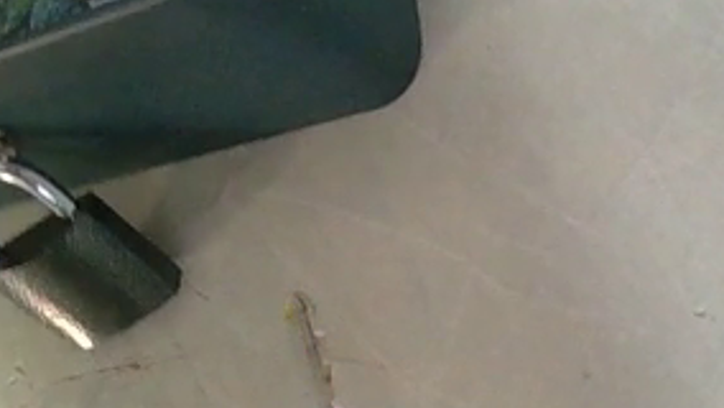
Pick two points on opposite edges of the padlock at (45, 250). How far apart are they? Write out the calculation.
Actual size ≈ 2.7 cm
Edges: (9, 295), (91, 195)
Apparent size = √((91 - 9)² + (295 - 195)²) = 129 px
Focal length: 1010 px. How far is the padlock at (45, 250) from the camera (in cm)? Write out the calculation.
Distance from the camera = focal length · actual size / apparent size = 1010 · 2.7 / 129 = 21.1 cm
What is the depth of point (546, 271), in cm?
19.0
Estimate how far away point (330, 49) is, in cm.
17.2
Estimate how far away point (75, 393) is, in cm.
23.3
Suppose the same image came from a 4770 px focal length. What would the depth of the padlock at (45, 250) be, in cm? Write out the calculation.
Distance from the camera = focal length · actual size / apparent size = 4770 · 2.7 / 129 = 99.8 cm
